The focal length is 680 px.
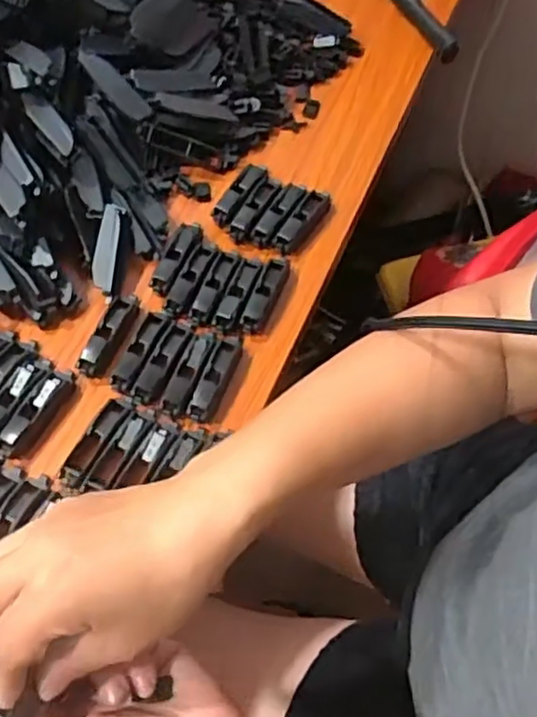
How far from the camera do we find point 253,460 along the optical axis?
0.300 metres

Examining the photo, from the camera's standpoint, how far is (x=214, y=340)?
49.7 centimetres

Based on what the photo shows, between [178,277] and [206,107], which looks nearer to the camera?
[178,277]

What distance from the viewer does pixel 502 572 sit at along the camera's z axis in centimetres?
38.0

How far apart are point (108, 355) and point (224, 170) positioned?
20.2 cm

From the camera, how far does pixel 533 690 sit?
0.876ft

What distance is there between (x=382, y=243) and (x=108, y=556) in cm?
90.1

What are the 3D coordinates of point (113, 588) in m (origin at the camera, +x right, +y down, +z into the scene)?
(-0.062, 0.091, 0.263)

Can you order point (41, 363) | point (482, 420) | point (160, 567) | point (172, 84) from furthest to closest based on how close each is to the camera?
point (172, 84), point (41, 363), point (482, 420), point (160, 567)

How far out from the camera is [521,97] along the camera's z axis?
1.086 m

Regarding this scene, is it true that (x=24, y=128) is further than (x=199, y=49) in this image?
No

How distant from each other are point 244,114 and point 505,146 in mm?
701

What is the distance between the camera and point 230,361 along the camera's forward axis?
48.9 cm

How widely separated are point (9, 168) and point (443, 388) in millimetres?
339

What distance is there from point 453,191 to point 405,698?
1.087m

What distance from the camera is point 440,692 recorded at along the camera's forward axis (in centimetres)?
41.4

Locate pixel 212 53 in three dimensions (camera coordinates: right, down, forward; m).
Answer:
(-0.051, -0.264, 0.609)

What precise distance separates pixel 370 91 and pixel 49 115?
309 millimetres

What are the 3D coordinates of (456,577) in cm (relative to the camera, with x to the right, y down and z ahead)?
(11.8, 13.9, 43.1)

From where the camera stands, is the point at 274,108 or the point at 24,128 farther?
the point at 274,108

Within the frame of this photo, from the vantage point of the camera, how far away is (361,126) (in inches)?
24.97

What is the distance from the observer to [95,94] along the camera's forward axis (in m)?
0.544

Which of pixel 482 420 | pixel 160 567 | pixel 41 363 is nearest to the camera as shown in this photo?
pixel 160 567
